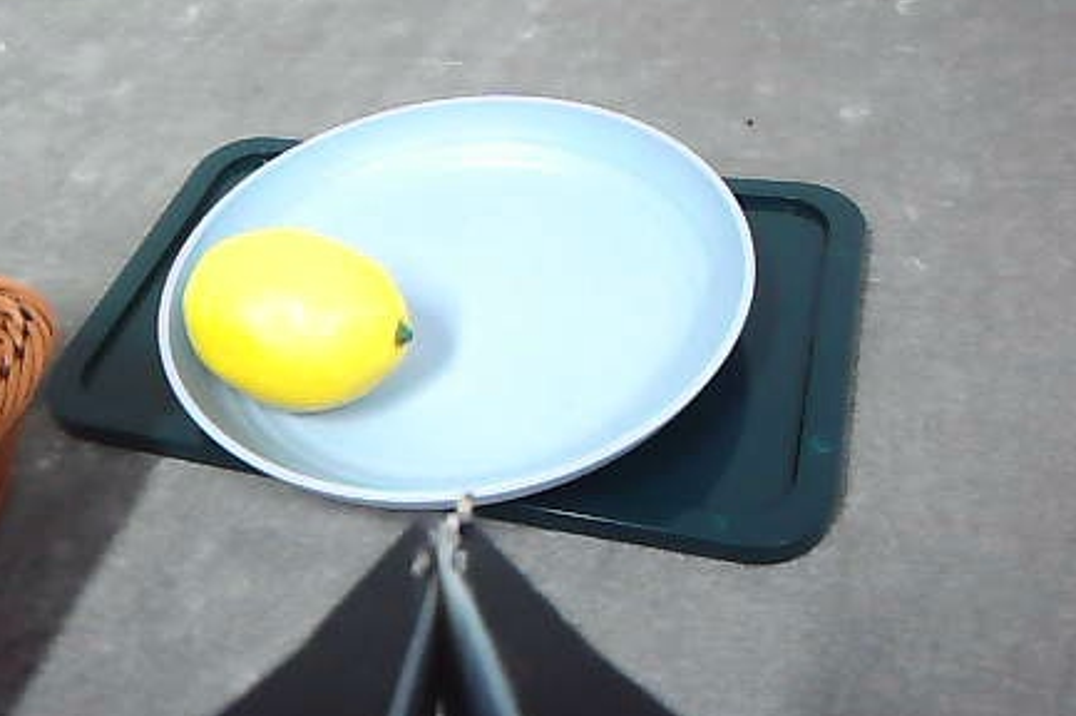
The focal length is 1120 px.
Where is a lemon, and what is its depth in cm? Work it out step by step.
Location: (299, 316)
Edge pixels: (194, 268), (394, 368)
Size in pixels = sqrt((394 - 194)^2 + (368 - 268)^2) = 224 px
Real size ≈ 7.0 cm
Distance from the camera = focal length * real size / size in pixels = 1120 * 7.0 / 224 = 35.0 cm
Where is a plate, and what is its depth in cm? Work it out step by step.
Location: (567, 254)
Edge pixels: (157, 337), (754, 266)
Size in pixels = sqrt((754 - 157)^2 + (337 - 266)^2) = 601 px
Real size ≈ 19.4 cm
Distance from the camera = focal length * real size / size in pixels = 1120 * 19.4 / 601 = 36.2 cm
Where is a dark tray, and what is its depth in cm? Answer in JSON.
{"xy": [739, 478], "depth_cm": 33.2}
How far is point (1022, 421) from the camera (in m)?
0.34
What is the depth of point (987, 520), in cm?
31.8
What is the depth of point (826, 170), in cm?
43.2
